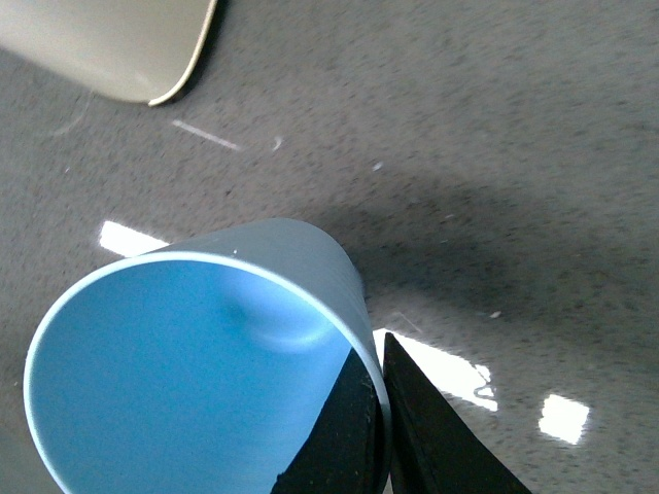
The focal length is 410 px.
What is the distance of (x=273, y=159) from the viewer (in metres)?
0.300

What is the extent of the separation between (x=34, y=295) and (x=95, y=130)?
17.0cm

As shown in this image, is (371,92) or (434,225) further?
(371,92)

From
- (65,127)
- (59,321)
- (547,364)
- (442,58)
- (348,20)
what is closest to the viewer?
(59,321)

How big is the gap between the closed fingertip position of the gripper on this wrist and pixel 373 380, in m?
0.023

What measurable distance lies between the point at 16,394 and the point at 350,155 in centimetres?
38.8

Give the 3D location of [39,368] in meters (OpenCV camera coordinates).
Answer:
(-0.066, 0.027, 0.092)

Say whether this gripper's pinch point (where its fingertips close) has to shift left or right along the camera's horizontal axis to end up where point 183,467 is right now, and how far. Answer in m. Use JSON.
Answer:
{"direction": "left", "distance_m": 0.050}

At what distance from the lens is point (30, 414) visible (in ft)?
0.300

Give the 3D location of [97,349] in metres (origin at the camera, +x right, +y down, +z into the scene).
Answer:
(-0.062, 0.026, 0.108)

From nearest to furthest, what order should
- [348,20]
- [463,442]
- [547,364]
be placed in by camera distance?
[463,442] < [547,364] < [348,20]

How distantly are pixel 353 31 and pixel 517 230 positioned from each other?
0.569 ft

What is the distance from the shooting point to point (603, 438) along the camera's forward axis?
8.33 inches

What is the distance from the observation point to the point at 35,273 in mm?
391

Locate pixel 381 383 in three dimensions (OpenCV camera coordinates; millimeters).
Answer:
(10, 25, 77)

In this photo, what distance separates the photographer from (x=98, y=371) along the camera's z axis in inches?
4.29

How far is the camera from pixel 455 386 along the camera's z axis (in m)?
0.242

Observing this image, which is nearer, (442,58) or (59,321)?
(59,321)

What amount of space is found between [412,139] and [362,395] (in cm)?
21.4

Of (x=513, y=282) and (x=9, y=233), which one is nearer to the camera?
(x=513, y=282)

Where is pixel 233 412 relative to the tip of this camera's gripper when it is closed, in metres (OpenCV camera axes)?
(-0.042, 0.035, 0.046)

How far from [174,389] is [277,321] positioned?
6.0 centimetres

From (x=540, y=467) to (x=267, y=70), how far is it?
0.314 metres

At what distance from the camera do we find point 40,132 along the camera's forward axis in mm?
400

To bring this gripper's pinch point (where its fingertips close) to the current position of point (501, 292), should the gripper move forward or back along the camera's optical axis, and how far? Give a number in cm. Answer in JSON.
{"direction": "forward", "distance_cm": 13.5}

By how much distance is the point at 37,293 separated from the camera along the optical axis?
38.8 centimetres

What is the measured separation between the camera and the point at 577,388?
0.714 feet
